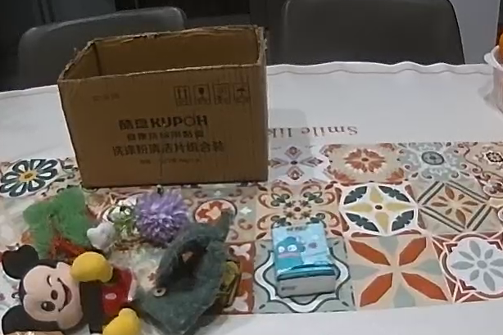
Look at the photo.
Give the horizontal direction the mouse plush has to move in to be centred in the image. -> right
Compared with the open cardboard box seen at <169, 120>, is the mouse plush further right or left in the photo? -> left
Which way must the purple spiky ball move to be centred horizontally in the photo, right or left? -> right
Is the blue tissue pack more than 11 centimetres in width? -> no
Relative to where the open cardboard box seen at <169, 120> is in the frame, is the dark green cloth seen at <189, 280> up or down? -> down
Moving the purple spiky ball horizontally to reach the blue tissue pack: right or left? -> right
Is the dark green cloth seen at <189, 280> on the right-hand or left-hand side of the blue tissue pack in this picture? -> left
